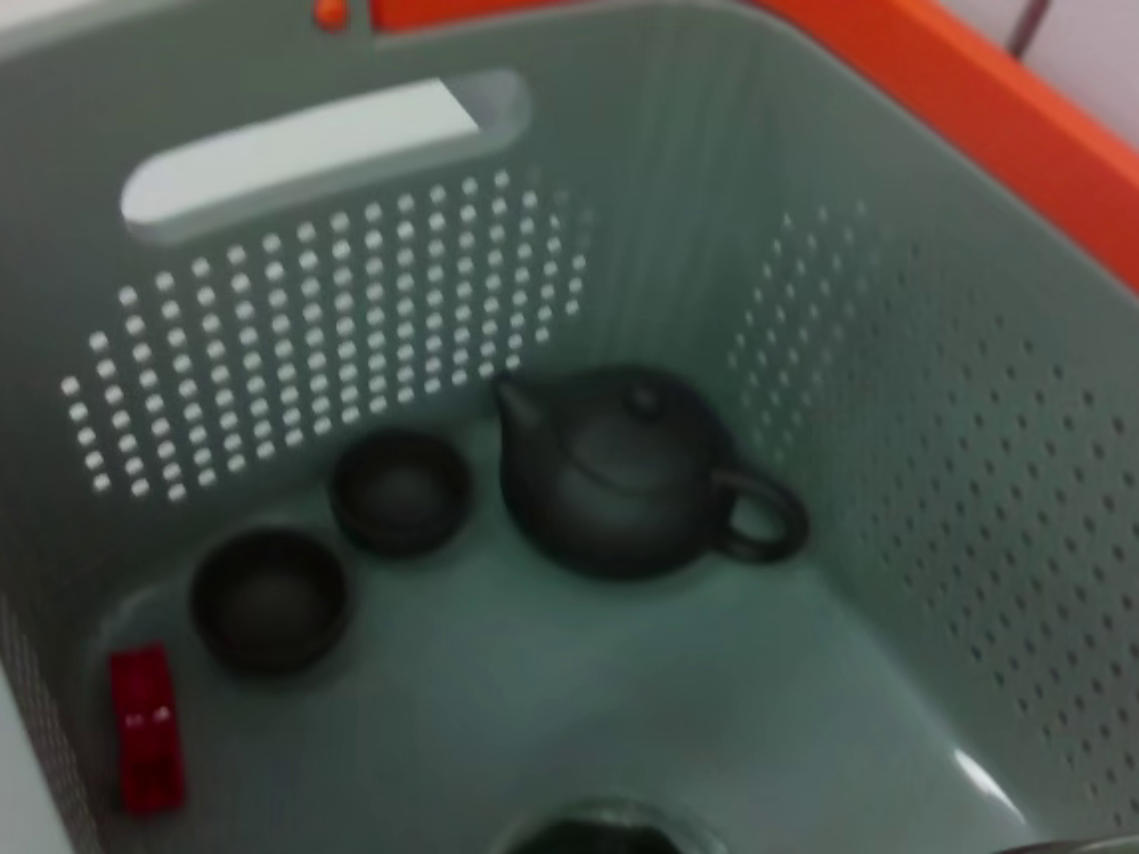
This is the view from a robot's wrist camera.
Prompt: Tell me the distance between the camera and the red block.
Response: Around 35.3 centimetres.

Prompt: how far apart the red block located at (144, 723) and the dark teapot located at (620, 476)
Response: About 16.0 centimetres apart.

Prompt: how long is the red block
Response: About 5.1 centimetres.

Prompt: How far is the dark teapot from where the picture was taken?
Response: Its depth is about 38.5 centimetres.

